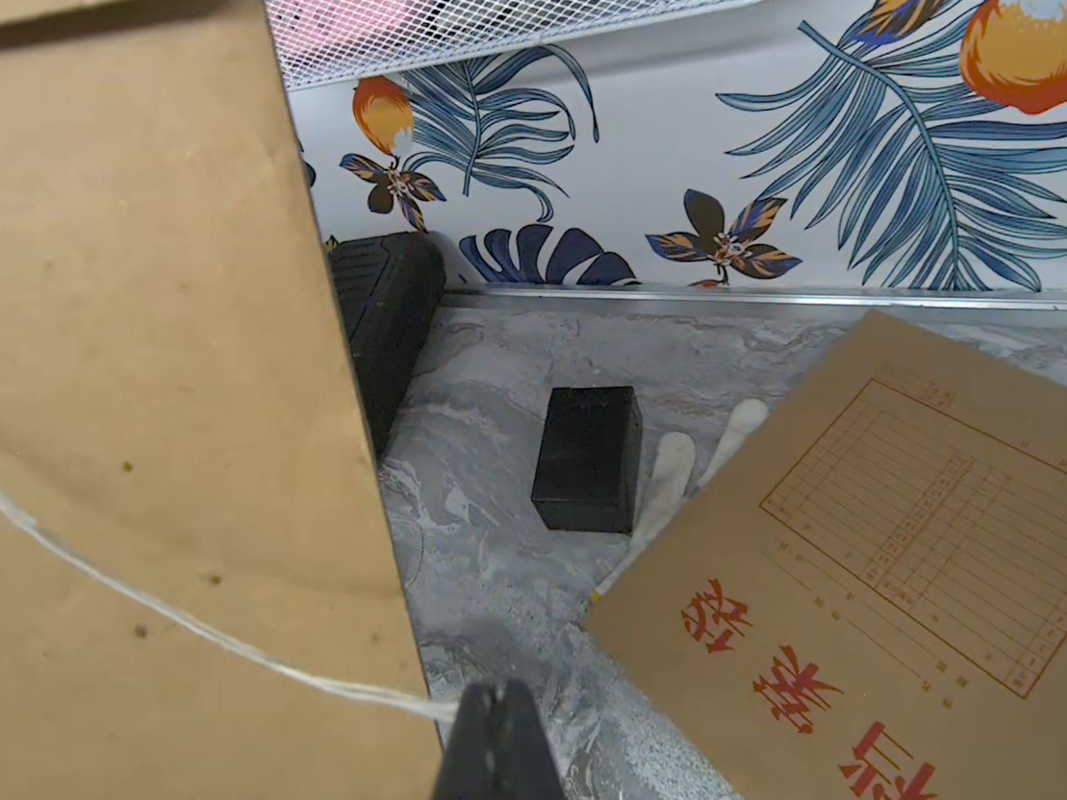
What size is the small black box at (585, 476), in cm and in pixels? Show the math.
Real size: about 10.8 cm
Edges: (580, 530), (594, 387)
Apparent size = sqrt((594 - 580)^2 + (530 - 387)^2) = 144 px
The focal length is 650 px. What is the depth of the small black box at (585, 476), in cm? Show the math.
Depth = focal length * real size / apparent size = 650 * 10.8 / 144 = 48.8 cm
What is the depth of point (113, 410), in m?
0.124
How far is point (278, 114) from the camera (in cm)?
11.0
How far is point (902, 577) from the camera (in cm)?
40.9
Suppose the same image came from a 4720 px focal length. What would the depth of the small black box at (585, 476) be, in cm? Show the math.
Depth = focal length * real size / apparent size = 4720 * 10.8 / 144 = 354.0 cm
